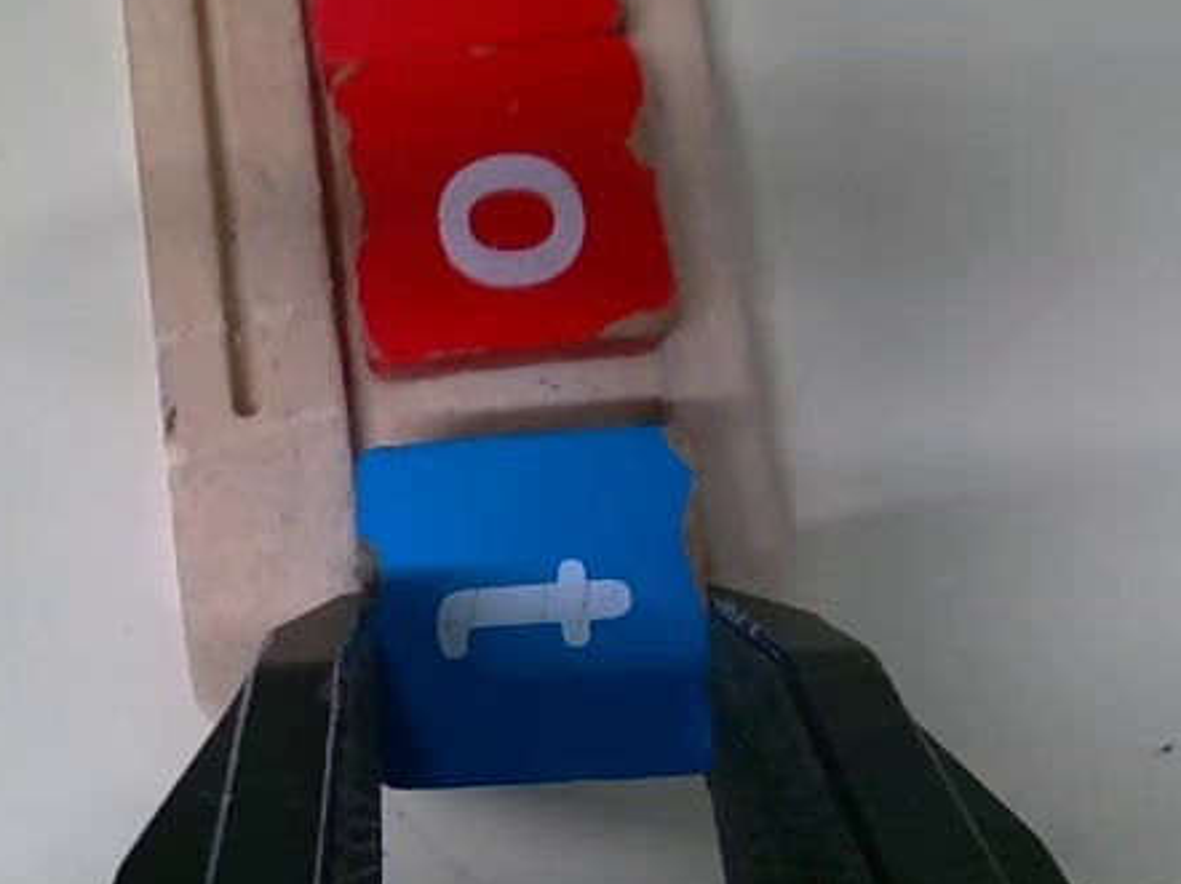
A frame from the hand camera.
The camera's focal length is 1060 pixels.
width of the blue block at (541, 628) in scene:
0.029 m.
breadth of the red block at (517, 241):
0.030 m.
